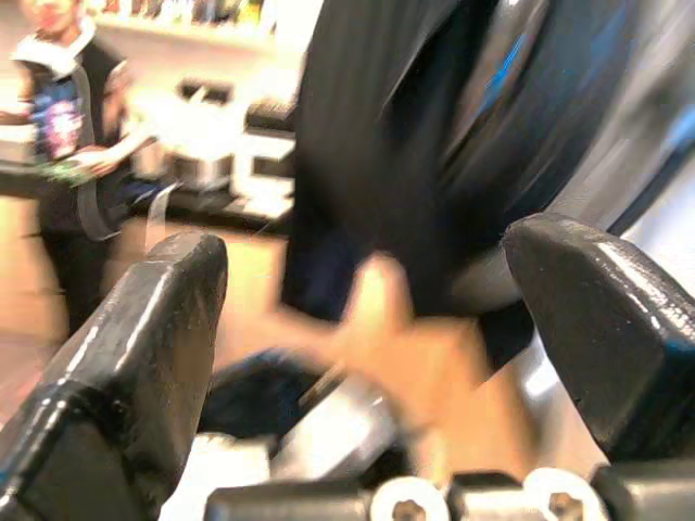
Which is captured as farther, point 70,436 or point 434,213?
point 434,213

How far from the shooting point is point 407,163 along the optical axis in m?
0.322

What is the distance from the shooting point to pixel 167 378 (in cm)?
6.5

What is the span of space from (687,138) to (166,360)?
0.949 ft

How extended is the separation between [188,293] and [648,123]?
283 millimetres

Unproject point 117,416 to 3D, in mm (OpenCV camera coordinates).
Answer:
(-31, 22, 59)

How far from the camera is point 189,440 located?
0.077 meters

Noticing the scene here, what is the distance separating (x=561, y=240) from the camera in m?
0.082

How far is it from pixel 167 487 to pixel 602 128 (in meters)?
0.301

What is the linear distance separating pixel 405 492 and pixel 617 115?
0.285 meters

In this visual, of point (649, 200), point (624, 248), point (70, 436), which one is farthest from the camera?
point (649, 200)

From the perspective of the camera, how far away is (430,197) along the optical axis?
1.054 feet

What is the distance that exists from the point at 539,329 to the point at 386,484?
0.169 ft

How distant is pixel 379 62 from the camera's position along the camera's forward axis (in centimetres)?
30.8

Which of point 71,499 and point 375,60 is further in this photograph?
point 375,60

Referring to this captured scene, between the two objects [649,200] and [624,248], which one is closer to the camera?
[624,248]

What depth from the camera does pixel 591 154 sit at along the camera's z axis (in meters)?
0.280

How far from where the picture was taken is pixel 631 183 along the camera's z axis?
0.261m

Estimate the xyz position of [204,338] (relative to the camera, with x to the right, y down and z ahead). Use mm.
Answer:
(-26, 15, 81)

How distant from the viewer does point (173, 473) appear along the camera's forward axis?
7.2 cm

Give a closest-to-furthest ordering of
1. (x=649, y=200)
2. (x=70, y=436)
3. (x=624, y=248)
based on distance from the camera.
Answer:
(x=70, y=436)
(x=624, y=248)
(x=649, y=200)

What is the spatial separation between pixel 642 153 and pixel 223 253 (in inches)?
10.38

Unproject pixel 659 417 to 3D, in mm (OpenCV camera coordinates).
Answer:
(44, 23, 62)
